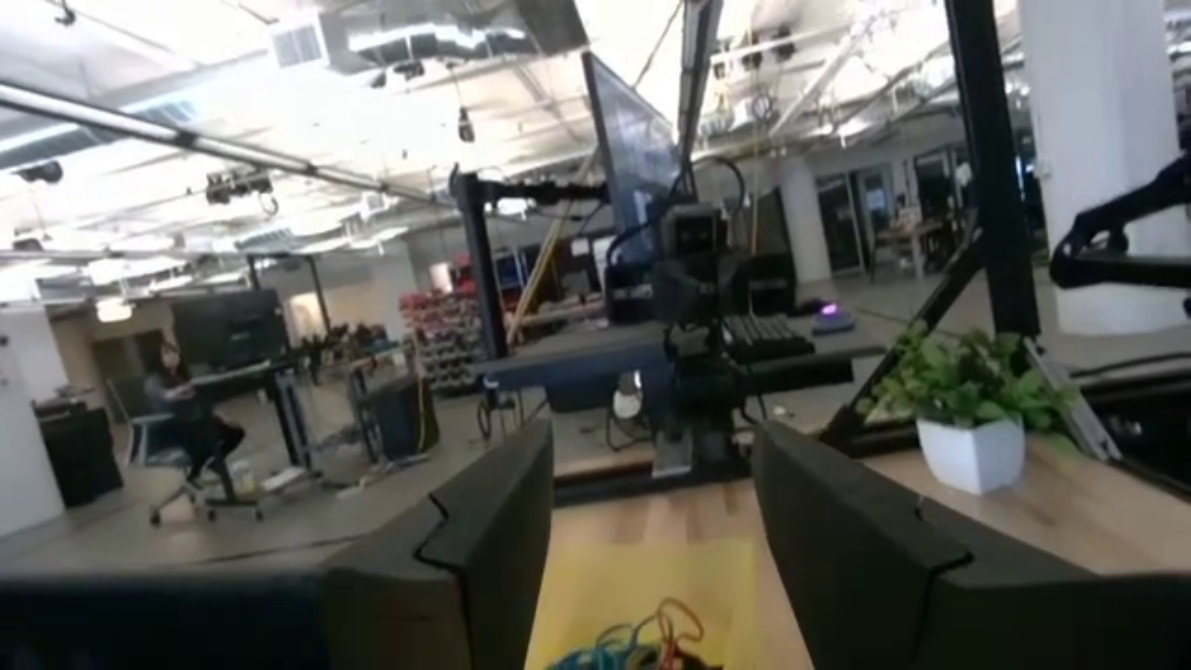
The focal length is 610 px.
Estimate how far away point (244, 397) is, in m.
3.584
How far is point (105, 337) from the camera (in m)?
4.131
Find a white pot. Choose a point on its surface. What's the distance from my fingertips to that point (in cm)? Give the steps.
Where the fingertips would meet: at (656, 445), depth ~ 11.0 cm
White pot: at (974, 455), depth ~ 52.0 cm
Ahead = object depth - fingertip depth = 52.0 - 11.0 = 41.0 cm
Right of the fingertips ~ 31.5 cm
Down from the fingertips ~ 8.1 cm
Straight-line distance = sqrt(ahead**2 + right**2 + down**2) = sqrt(41.0**2 + 31.5**2 + 8.1**2) = 52.3 cm
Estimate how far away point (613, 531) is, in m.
0.629
